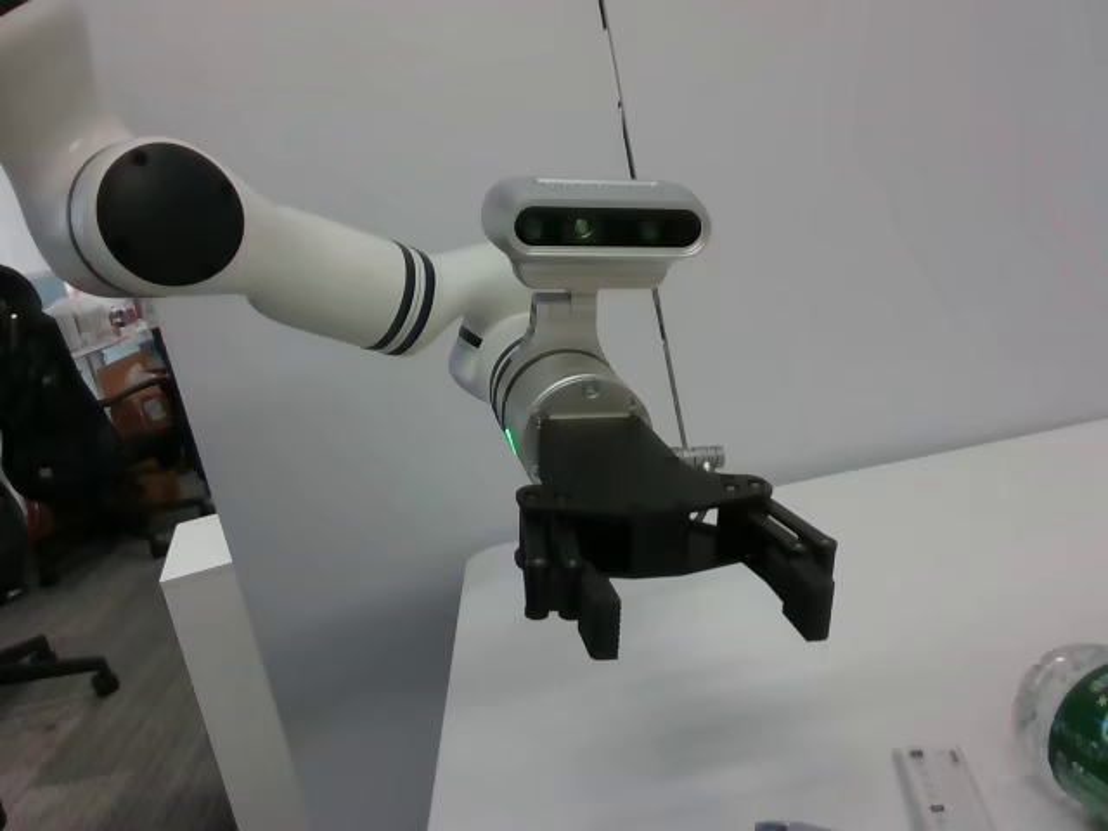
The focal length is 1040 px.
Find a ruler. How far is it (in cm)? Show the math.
Pixel: (937, 779)
Endpoints: (908, 801), (974, 781)
Span in pixels = sqrt((974 - 908)^2 + (801 - 781)^2) = 69 px
Actual span: about 3.0 cm
Depth = focal length * actual span / span in pixels = 1040 * 3.0 / 69 = 45.2 cm
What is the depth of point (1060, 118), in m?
0.809
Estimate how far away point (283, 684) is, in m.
0.881
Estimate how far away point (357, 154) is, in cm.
78.4
